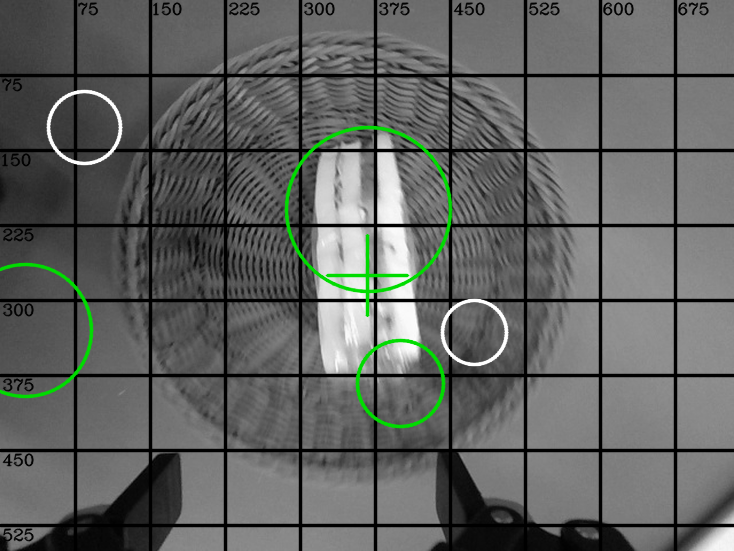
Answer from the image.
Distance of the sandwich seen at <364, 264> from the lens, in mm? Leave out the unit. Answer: 246
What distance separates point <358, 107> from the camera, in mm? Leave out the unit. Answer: 294
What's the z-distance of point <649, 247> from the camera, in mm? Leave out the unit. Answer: 331
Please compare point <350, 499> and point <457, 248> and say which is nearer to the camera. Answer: point <457, 248>
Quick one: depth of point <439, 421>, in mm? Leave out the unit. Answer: 316
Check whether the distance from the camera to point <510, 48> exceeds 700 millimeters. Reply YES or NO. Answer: NO.
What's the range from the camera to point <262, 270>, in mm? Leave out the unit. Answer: 323
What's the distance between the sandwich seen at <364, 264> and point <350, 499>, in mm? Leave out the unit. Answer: 235
